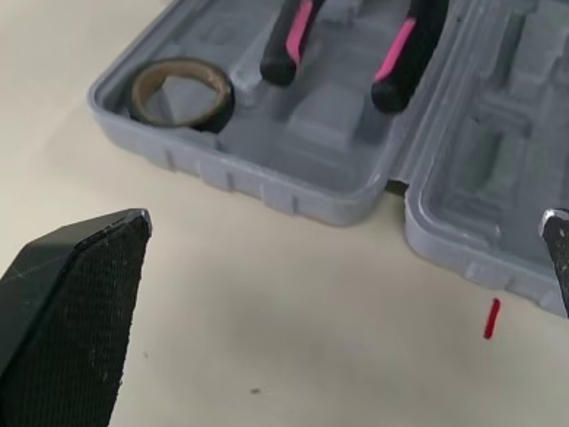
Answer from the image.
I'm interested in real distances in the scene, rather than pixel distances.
A straight line from the point at (499, 418) to the point at (44, 359) would be 15.2 centimeters long.
From the lens, the point at (223, 51) is about 25.4 centimeters away.
The point at (336, 421) sits 17.4 centimeters from the camera.
Between the point at (91, 318) and the point at (221, 56), the nearer to the camera turns out to be the point at (91, 318).
The Euclidean distance from the point at (91, 318) to the point at (336, 421) measures 11.6 centimeters.
The depth at the point at (44, 359) is 6.5 centimeters.
The estimated depth of the point at (499, 418) from the camera is 17.6 centimeters.
